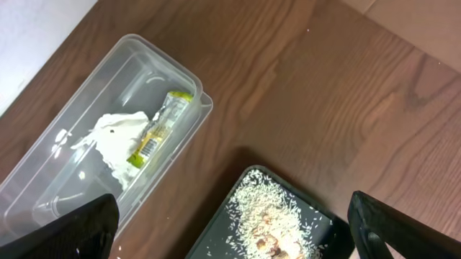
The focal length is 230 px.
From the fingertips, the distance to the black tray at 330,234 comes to 33.7cm.
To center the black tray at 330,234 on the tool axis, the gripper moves 15.7cm to the right and 22.9cm down.
